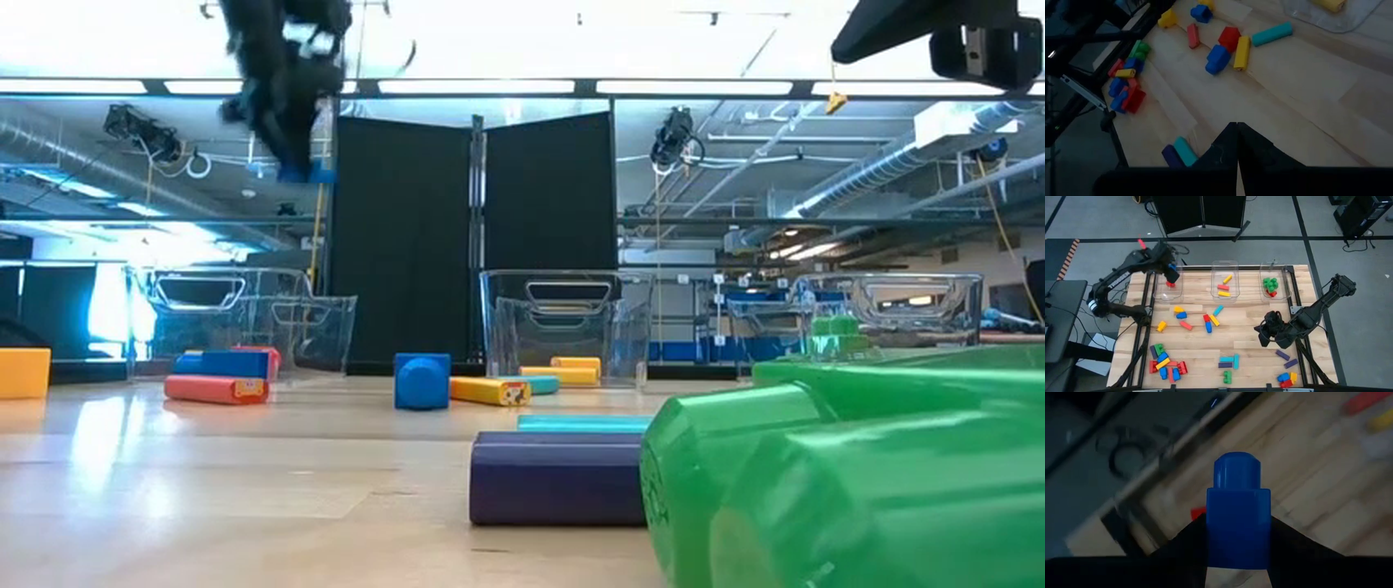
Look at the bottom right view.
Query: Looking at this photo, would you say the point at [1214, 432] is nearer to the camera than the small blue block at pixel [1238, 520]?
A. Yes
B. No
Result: B
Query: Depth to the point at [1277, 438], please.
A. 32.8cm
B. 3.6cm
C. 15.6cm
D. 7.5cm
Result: A
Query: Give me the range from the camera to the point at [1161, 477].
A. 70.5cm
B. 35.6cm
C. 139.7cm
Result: B
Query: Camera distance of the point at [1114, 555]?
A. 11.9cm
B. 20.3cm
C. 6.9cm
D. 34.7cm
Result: D
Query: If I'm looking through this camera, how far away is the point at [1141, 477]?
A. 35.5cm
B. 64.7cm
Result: A
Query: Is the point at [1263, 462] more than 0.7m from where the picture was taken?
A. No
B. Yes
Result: A
